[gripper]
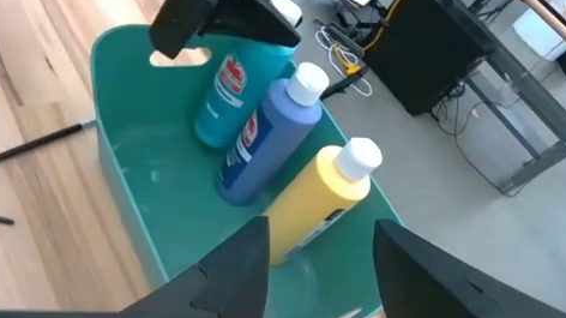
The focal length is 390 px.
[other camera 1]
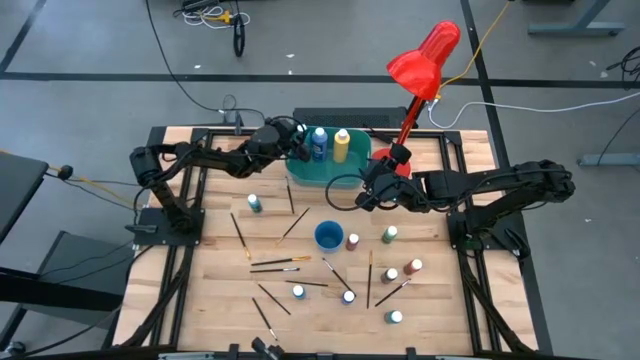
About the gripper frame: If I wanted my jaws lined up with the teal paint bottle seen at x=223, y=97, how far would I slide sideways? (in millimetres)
left by 73mm
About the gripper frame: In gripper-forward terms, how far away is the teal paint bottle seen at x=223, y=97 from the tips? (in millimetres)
262mm
